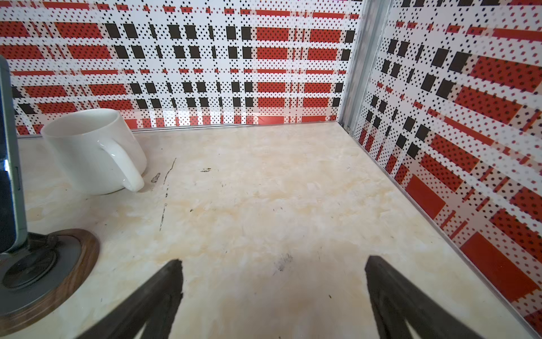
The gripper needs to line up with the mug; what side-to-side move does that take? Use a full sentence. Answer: The left/right gap between the gripper fingers and the mug measures 21.7 cm to the left.
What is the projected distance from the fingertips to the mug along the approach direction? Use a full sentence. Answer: In the gripper's forward direction, the gap from the tips to the mug measures 15.7 cm.
